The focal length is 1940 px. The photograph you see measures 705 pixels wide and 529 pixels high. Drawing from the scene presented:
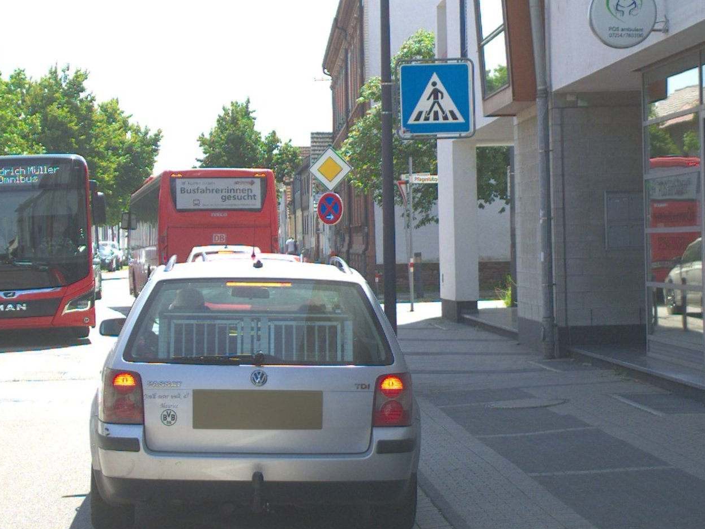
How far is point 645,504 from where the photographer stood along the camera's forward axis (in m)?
11.0

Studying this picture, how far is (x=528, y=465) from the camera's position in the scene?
517 inches

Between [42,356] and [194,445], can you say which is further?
[42,356]

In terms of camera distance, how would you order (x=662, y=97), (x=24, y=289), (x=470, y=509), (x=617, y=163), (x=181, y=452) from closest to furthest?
1. (x=181, y=452)
2. (x=470, y=509)
3. (x=662, y=97)
4. (x=617, y=163)
5. (x=24, y=289)

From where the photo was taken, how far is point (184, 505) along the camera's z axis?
963 cm

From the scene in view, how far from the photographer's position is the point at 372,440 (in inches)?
372

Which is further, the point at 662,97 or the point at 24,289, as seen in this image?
the point at 24,289

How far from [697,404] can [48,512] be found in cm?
735

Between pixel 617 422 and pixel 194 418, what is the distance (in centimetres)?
698

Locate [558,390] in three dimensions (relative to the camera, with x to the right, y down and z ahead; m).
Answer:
(1.98, 1.21, 18.78)

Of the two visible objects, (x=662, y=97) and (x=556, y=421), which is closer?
(x=556, y=421)

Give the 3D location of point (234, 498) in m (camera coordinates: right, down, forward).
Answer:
(-0.57, 1.13, 9.37)

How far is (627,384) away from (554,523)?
8.55 meters

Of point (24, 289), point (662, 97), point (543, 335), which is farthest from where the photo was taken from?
point (24, 289)

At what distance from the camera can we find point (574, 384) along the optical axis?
19481 mm

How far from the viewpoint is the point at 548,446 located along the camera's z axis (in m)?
14.4

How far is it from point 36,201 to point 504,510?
63.1 ft

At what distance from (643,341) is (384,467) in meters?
14.4

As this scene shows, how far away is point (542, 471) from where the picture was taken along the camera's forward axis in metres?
12.9

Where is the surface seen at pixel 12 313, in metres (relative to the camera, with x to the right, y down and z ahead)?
(-5.13, 0.74, 29.17)

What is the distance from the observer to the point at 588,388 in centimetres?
1862

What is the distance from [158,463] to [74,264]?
20249 mm

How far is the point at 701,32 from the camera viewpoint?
1670 centimetres
